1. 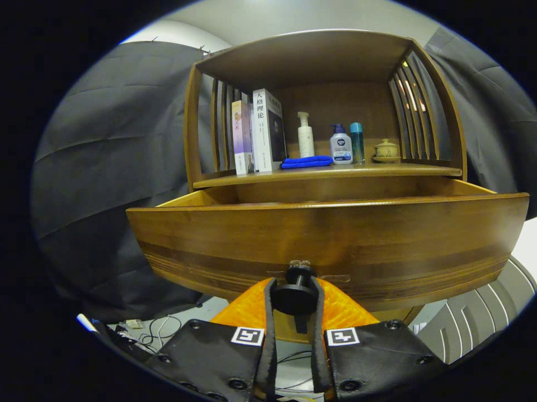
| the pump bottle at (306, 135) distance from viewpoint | 49.4 centimetres |
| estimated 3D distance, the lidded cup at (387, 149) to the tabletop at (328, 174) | 30.3 centimetres |
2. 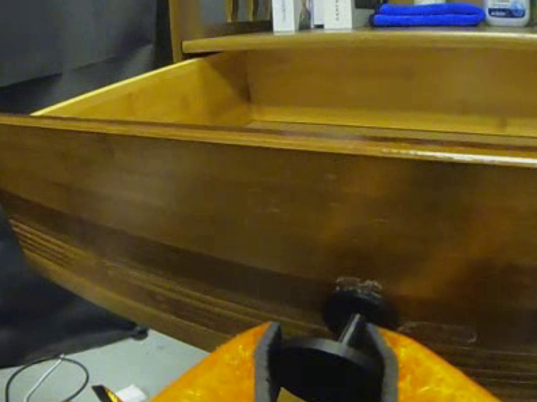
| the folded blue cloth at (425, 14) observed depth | 45.5 centimetres |
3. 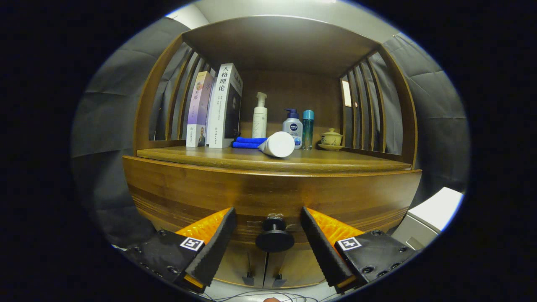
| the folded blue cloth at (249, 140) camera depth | 34.3 centimetres |
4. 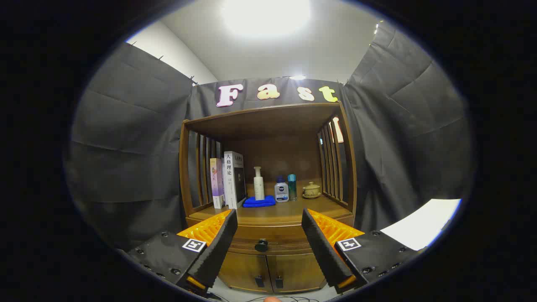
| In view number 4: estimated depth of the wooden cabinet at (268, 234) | 33.5 centimetres |
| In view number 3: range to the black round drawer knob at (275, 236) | 10.7 centimetres |
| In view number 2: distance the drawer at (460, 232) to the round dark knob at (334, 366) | 6.2 centimetres |
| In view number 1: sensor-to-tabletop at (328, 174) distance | 28.1 centimetres |
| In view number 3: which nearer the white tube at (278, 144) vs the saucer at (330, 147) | the white tube |
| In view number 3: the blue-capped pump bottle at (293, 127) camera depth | 39.3 centimetres |
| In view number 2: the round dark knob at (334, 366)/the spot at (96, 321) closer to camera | the round dark knob at (334, 366) |
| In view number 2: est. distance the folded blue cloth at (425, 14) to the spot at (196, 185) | 42.8 centimetres |
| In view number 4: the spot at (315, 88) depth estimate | 155.4 centimetres |
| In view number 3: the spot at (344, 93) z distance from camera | 45.3 centimetres |
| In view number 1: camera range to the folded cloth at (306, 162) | 46.1 centimetres |
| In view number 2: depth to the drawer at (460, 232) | 13.1 centimetres |
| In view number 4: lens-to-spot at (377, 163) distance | 88.9 centimetres |
